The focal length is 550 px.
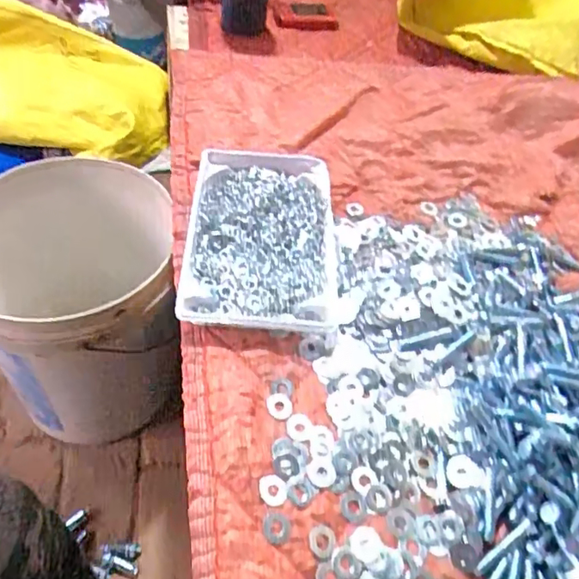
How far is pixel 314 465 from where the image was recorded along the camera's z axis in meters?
0.464

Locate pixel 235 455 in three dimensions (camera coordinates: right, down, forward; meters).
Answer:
(-0.044, 0.134, 0.458)

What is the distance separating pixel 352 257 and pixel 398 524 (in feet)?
0.845

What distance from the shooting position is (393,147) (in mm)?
699

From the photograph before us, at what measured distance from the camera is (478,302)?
543 millimetres

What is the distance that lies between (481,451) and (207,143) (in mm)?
444

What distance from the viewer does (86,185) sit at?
0.787 m

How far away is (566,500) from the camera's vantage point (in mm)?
430

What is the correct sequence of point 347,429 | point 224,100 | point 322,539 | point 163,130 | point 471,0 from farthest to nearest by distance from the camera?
1. point 163,130
2. point 471,0
3. point 224,100
4. point 347,429
5. point 322,539

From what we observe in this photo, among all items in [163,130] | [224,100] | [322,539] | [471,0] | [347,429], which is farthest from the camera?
[163,130]

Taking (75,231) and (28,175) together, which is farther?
(75,231)

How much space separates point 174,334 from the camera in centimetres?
73.4

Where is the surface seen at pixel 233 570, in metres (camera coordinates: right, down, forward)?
(-0.041, 0.200, 0.409)

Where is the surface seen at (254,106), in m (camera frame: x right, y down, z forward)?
(-0.046, -0.242, 0.707)

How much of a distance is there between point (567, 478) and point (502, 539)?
69mm

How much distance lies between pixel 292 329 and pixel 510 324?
0.666 feet

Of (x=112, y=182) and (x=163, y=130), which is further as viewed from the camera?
(x=163, y=130)

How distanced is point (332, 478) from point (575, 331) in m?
0.273

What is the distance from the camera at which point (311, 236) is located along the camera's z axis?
1.948ft

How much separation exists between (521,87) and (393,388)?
50.2 centimetres

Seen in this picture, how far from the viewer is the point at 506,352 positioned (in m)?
0.524

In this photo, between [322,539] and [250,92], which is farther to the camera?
[250,92]

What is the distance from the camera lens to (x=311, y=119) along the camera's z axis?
0.712 m
